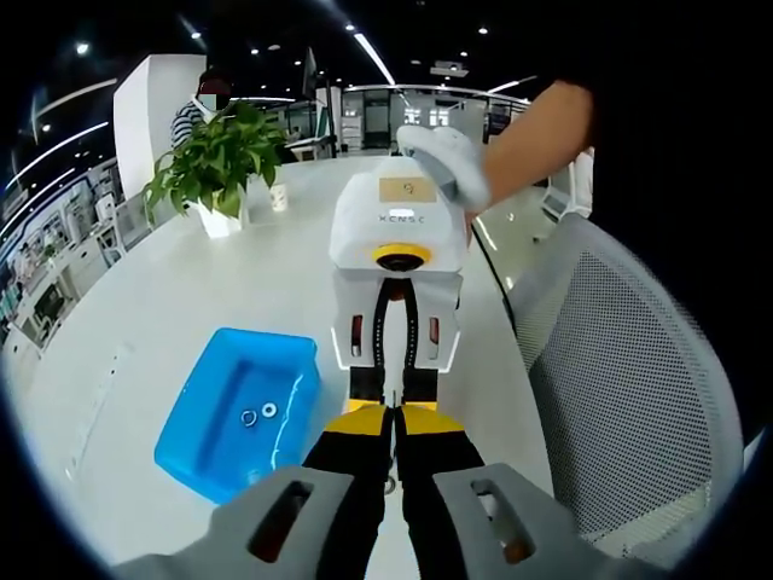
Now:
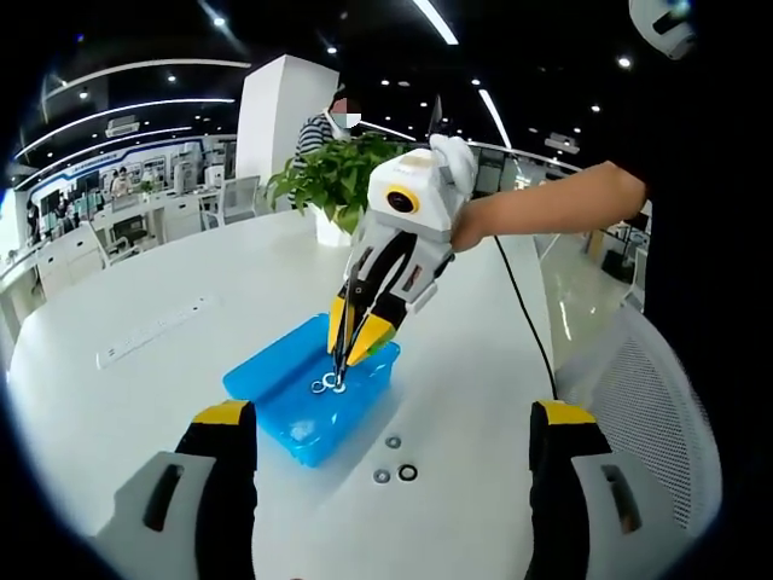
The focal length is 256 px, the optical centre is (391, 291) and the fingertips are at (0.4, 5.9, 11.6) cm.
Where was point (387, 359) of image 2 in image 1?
[305, 360]
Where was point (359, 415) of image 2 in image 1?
[298, 439]
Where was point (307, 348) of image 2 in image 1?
[224, 374]
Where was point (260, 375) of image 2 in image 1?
[188, 429]
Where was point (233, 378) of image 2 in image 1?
[164, 447]
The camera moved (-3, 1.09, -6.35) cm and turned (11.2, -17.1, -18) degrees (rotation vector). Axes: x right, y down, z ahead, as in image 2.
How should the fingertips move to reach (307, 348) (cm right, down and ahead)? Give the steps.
Match in image 1: (224, 374)
Lens distortion: significant, but it mostly cancels in the depth
Without the rotation = (224, 374) rotated by (-11.2, 17.1, 18) degrees = (288, 374)
Disparity in y = 374 − 348 = 26 px
Pixels from centre = 374 − 291 = 83 px
Depth = (focal length × move down − pixels from centre × move ahead) / disparity = (256 × 1.09 − 83 × (-6.35)) / 26 = (279.04 − (-527.05)) / 26 = 806.09 / 26 = 31.0 cm
Right of the camera ≈ -10.8 cm
Down from the camera ≈ 7.4 cm
From the fingertips = (right, down, depth) − fingertips = (-10.8, 7.4, 31.0) − (0.4, 5.9, 11.6) = (-11.2, 1.5, 19.4) cm
If I closed now, would that point be between the fingertips? no
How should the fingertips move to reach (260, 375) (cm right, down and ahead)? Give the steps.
Match in image 1: (188, 429)
Lens distortion: too large to triangulate
Estimated depth ≈ 24.5 cm
Right of the camera ≈ -14.5 cm
Down from the camera ≈ 9.3 cm
From the fingertips = (right, down, depth) − fingertips = (-14.5, 9.3, 24.5) − (0.4, 5.9, 11.6) = (-14.9, 3.4, 12.9) cm
If I closed now, would that point be between the fingertips? no
